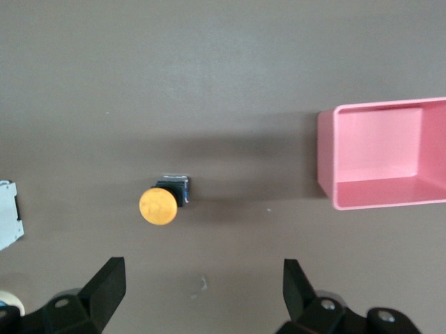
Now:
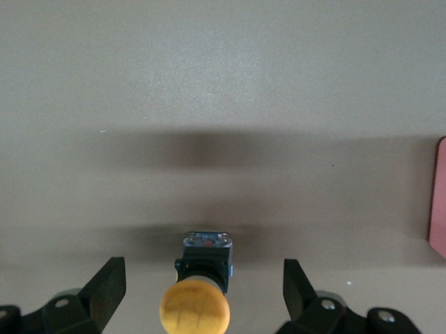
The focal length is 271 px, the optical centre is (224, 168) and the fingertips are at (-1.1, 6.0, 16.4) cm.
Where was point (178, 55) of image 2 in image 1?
[152, 66]
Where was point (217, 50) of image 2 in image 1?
[174, 61]
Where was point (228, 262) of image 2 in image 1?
[183, 188]
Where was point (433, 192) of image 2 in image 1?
[317, 148]
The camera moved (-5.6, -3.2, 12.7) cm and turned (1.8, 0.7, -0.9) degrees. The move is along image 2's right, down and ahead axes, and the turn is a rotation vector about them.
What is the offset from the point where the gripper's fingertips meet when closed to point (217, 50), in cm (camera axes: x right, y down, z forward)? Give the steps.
In image 1: (174, 61)
Lens distortion: small
Without the rotation = (174, 61) rotated by (-1.8, -0.7, 0.9) degrees = (173, 70)
Parallax in x = 173 − 217 = -44 px
Pixels from centre = 173 − 224 = -51 px
Depth = (focal length × move right − pixels from centre × move ahead) / parallax = (271 × (-5.6) − (-51) × 12.7) / (-44) = (-1517.6 − (-647.7)) / (-44) = -869.9 / (-44) = 19.8 cm
Right of the camera = (x − centre x) × depth / focal length = (217 − 224) × 19.8 / 271 = -0.5 cm
Down from the camera = (y − centre y) × depth / focal length = (50 − 168) × 19.8 / 271 = -8.6 cm
Offset = (right, down, depth) − fingertips = (-0.5, -8.6, 19.8) − (-1.1, 6.0, 16.4) = (0.6, -14.6, 3.4) cm
If I closed now, would that point be between the fingertips? no
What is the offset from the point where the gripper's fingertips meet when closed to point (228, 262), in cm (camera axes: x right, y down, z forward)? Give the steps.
In image 1: (183, 188)
Lens distortion: small
Without the rotation = (183, 188) rotated by (-1.8, -0.7, 0.9) degrees = (179, 196)
Parallax in y = 196 − 262 = -66 px
Pixels from centre = 196 − 168 = 28 px
Depth = (focal length × move down − pixels from centre × move ahead) / parallax = (271 × (-3.2) − 28 × 12.7) / (-66) = (-867.2 − 355.6) / (-66) = -1222.8 / (-66) = 18.5 cm
Right of the camera = (x − centre x) × depth / focal length = (228 − 224) × 18.5 / 271 = 0.3 cm
Down from the camera = (y − centre y) × depth / focal length = (262 − 168) × 18.5 / 271 = 6.4 cm
Offset = (right, down, depth) − fingertips = (0.3, 6.4, 18.5) − (-1.1, 6.0, 16.4) = (1.4, 0.4, 2.1) cm
If I closed now, would that point be between the fingertips? no
